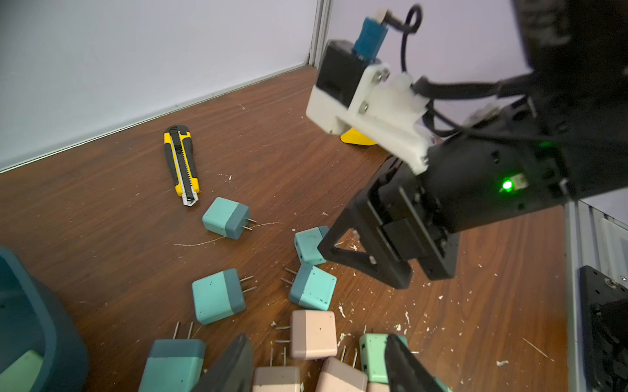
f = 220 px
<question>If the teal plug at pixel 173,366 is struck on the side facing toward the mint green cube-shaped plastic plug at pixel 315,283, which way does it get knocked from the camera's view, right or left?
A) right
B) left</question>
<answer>B</answer>
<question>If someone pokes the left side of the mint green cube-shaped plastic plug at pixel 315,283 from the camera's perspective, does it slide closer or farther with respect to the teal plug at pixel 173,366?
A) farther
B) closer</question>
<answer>A</answer>
